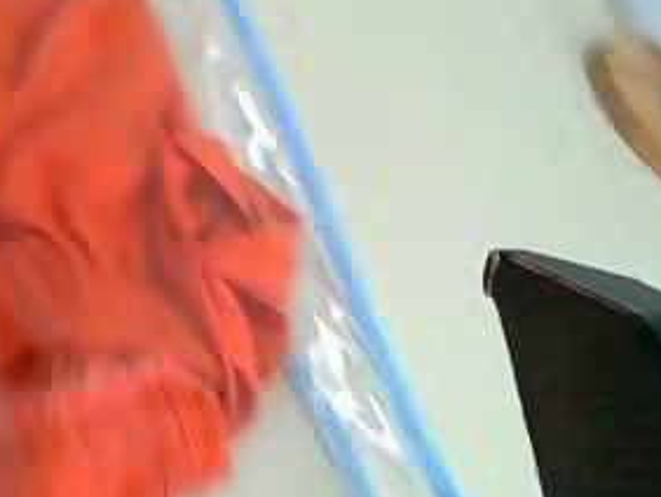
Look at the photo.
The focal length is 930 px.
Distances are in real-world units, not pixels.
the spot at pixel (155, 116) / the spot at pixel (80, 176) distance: 0.039 meters
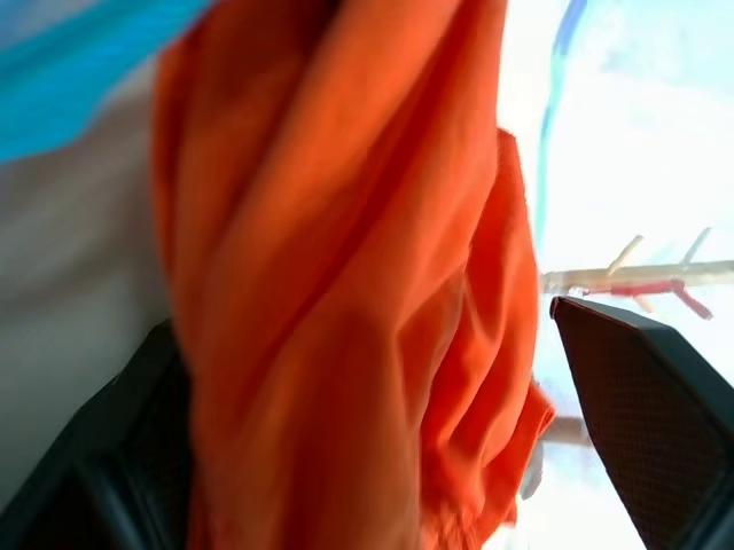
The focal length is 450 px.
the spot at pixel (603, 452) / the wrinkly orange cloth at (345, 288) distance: 0.059 meters
